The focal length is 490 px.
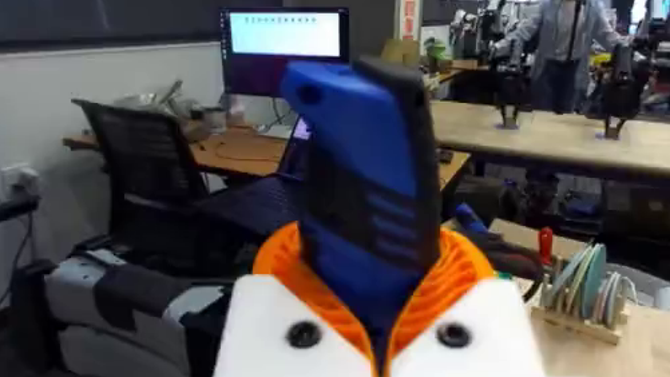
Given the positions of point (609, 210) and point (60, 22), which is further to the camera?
point (609, 210)

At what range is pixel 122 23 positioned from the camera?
7.390 ft

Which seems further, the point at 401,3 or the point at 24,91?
the point at 401,3

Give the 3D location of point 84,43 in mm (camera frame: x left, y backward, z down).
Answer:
(1040, -2121, -606)

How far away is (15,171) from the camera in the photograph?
6.104ft

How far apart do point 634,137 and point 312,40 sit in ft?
5.59

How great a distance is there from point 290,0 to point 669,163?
2.30 metres

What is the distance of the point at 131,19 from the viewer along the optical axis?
2.29 metres

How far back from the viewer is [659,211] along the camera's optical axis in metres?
2.49

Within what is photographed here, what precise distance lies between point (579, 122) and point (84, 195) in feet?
8.38

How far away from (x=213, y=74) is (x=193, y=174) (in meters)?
1.21

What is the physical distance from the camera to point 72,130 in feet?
6.88

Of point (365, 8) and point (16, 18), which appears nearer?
point (16, 18)

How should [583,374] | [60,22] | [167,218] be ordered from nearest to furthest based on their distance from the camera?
1. [583,374]
2. [167,218]
3. [60,22]

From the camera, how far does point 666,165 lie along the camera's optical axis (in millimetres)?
1953

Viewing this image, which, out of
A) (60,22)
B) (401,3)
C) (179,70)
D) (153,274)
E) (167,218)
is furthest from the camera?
(401,3)

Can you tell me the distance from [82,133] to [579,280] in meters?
2.03

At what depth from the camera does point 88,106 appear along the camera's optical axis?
176.5cm

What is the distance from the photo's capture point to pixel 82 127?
2.13 metres

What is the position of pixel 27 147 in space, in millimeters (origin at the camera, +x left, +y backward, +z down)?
(1174, -1951, -156)

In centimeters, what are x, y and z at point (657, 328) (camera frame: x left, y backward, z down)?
(-49.7, -72.1, 21.6)

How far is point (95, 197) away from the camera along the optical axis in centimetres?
221.9

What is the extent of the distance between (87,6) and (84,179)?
0.73 m
